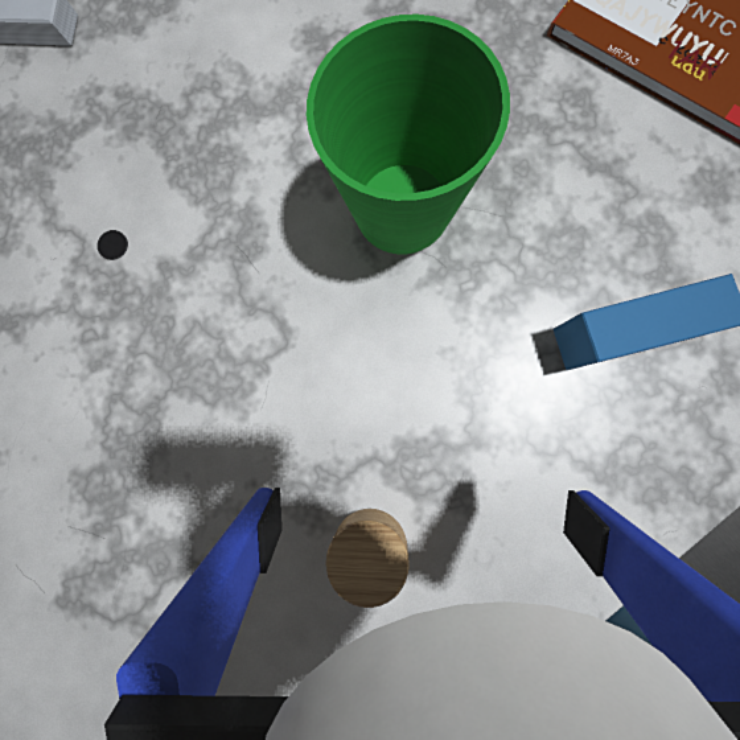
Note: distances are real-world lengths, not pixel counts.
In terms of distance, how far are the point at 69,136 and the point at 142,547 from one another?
0.872ft

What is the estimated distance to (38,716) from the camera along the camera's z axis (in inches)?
8.68

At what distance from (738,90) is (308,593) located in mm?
374

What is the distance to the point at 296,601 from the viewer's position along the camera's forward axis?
219 mm

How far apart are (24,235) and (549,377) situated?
0.336 m

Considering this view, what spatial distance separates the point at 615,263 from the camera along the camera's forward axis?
0.753 feet

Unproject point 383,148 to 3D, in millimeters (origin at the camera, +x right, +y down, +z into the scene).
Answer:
(8, -126, 226)

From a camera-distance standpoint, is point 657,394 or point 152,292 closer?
point 657,394

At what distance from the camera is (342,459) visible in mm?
226

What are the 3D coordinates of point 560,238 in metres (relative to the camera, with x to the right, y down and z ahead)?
(0.112, -0.077, 0.233)

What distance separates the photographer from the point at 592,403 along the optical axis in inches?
8.71

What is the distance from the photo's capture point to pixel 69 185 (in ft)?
0.845

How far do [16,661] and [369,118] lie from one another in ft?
1.164

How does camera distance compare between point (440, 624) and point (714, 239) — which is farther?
point (714, 239)

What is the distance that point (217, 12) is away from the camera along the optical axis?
0.266 m

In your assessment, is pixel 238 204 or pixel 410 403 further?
pixel 238 204

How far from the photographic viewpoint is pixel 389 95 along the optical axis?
197 millimetres
